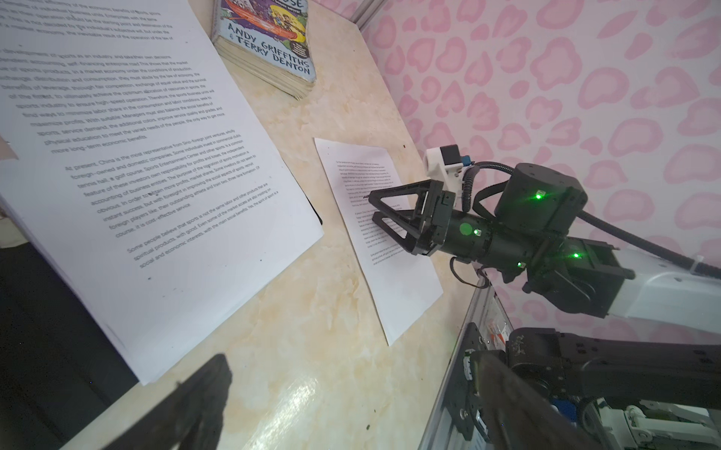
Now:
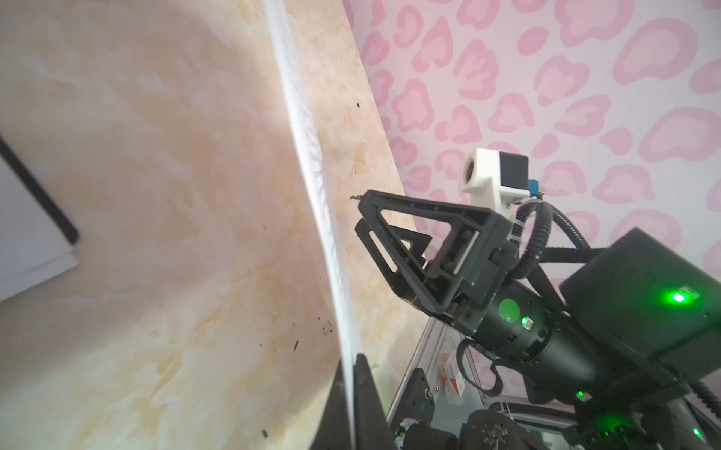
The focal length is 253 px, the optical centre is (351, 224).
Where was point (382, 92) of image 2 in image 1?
[416, 133]
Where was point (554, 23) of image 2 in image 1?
[532, 77]
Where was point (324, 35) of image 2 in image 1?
[379, 107]
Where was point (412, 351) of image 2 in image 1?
[465, 311]
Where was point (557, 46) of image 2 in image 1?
[536, 90]
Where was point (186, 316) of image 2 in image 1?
[356, 261]
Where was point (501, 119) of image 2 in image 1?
[506, 141]
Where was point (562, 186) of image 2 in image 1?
hidden
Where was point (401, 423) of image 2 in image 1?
[466, 350]
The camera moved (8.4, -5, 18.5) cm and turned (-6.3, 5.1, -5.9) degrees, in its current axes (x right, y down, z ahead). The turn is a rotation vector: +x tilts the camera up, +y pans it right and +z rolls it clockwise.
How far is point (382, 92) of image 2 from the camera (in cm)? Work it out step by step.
In image 1: (416, 133)
Lens distortion: small, but non-square pixels can throw off triangulation
Depth ≈ 51.4 cm
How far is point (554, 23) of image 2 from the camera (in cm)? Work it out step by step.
In image 1: (532, 77)
Lens distortion: small, but non-square pixels can throw off triangulation
Depth ≈ 36.2 cm
